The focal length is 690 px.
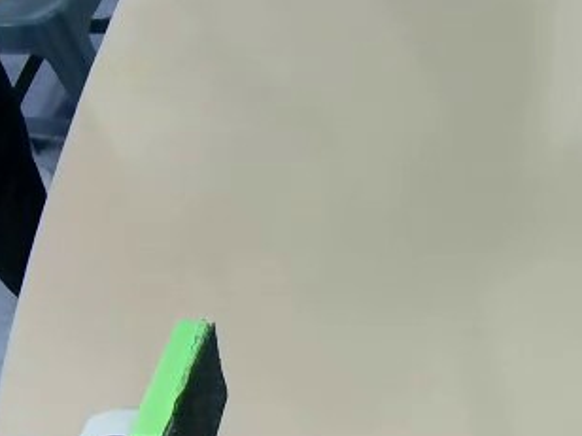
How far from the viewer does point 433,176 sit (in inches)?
16.86

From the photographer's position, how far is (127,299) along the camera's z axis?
0.42 metres

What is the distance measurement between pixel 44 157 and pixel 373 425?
1491mm

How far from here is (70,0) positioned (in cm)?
131.1

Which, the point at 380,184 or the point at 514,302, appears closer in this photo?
the point at 514,302

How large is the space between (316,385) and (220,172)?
15.9 cm

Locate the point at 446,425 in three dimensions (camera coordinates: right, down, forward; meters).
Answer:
(0.080, 0.113, 0.351)

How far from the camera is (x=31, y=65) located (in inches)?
65.34

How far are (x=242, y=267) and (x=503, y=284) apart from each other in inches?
6.15

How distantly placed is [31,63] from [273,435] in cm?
154.0

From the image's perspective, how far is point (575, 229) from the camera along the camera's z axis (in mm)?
393

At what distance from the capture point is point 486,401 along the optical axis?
353 mm

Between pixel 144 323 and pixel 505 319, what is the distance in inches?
8.38

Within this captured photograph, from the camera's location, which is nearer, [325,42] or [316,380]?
[316,380]

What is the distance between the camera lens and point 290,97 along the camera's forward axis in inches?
18.88

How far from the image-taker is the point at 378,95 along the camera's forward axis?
46.8 centimetres

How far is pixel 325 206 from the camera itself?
1.413ft

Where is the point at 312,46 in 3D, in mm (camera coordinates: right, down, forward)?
(15, -128, 500)

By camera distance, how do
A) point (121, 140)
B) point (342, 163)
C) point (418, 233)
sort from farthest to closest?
point (121, 140), point (342, 163), point (418, 233)

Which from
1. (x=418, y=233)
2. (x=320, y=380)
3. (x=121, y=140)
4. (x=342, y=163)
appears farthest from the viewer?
(x=121, y=140)

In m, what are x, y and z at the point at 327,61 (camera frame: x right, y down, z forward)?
(0.026, -0.114, 0.491)

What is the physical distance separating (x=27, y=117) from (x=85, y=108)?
4.179 feet

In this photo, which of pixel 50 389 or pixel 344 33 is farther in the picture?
pixel 344 33
